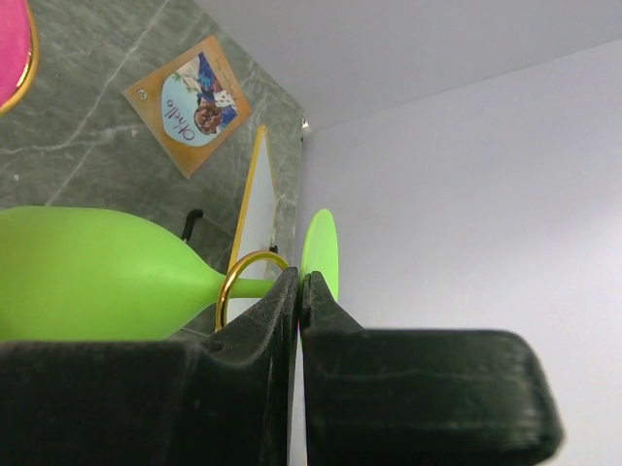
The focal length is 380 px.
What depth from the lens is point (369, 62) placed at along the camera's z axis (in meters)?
0.658

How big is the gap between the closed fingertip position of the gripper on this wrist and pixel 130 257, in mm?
87

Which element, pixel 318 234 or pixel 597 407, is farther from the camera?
pixel 597 407

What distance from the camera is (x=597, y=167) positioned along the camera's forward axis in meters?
0.531

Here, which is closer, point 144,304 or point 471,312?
point 144,304

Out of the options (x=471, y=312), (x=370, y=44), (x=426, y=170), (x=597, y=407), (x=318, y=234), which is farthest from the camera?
(x=426, y=170)

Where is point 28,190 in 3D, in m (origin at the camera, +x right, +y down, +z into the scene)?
(-0.272, -0.037, 0.355)

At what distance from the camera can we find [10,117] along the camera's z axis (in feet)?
1.149

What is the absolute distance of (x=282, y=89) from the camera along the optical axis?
74.7 centimetres

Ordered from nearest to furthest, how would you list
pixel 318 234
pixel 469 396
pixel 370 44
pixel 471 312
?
pixel 469 396
pixel 318 234
pixel 471 312
pixel 370 44

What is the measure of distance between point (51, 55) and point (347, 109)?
514mm

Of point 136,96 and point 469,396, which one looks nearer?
point 469,396

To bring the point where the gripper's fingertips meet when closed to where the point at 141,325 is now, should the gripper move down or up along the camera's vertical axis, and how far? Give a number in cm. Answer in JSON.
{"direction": "down", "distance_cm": 2.8}

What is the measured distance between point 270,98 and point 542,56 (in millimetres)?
463

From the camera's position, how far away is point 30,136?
14.27 inches

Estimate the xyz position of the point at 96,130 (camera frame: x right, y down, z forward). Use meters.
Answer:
(-0.245, -0.110, 0.419)

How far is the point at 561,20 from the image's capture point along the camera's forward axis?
546 millimetres

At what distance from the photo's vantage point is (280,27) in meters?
0.609

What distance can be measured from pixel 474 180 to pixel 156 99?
486mm

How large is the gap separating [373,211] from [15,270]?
58.2 cm

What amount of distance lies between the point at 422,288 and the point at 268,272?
25.1cm

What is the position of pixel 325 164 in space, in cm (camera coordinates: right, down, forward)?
(1.4, -13.6, 79.5)

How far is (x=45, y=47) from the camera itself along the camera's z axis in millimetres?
384

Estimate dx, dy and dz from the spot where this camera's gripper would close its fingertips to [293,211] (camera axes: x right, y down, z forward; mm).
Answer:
(-43, -53, 584)

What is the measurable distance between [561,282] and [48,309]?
0.567 m

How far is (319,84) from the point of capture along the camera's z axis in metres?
0.725

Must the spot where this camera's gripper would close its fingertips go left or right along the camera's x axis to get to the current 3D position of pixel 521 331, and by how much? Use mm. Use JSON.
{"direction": "right", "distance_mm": 281}
